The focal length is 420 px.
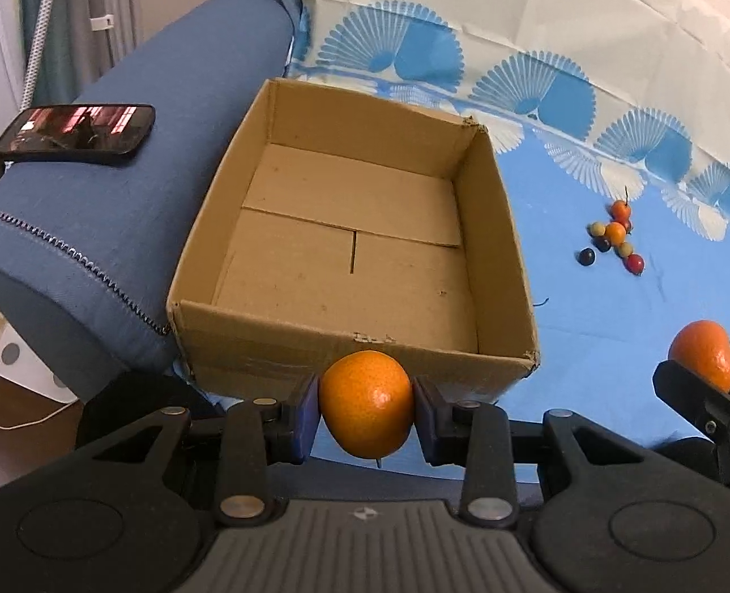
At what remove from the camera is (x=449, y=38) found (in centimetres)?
64.0

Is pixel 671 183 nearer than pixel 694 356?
No

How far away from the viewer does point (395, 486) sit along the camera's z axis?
0.36 metres

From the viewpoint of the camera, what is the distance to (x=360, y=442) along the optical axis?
13.1cm

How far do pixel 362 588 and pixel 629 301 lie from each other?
0.63 m

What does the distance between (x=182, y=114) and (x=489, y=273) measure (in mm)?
352

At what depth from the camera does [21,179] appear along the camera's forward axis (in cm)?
25.4

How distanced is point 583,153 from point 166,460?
2.872ft

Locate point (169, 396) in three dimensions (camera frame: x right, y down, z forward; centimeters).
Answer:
(-16.2, 8.4, 31.8)

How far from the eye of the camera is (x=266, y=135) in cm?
51.1

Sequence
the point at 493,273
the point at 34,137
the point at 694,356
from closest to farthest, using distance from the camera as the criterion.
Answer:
the point at 694,356, the point at 34,137, the point at 493,273

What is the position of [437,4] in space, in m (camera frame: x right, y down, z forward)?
(0.125, -0.506, 0.597)

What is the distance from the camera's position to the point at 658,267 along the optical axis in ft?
1.95

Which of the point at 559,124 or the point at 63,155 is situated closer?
the point at 63,155

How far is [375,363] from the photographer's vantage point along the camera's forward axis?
0.456ft

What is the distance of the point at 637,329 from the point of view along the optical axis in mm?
507

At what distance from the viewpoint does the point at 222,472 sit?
70 mm

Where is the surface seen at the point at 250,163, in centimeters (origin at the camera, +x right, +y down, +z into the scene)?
(-13.2, -15.2, 45.7)

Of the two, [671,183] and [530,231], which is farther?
[671,183]

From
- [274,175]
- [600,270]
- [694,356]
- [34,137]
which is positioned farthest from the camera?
[600,270]

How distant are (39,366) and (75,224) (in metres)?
0.69

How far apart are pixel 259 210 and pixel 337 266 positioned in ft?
0.37

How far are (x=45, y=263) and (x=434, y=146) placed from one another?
1.502ft
